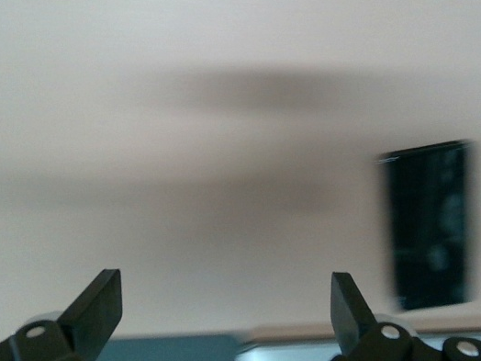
Is the fingertip distance to the black flip phone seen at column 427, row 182 shorter than 400 millimetres?
[A] No [B] Yes
Answer: [B]
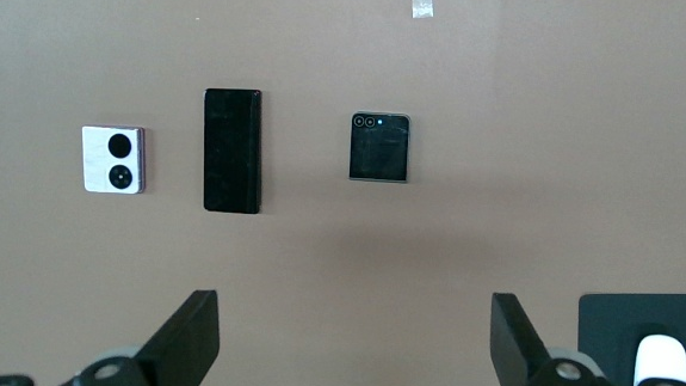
Is the fingertip distance to the square black flip phone seen at column 379, row 134 shorter than 310 millimetres?
[A] No [B] Yes
Answer: [A]
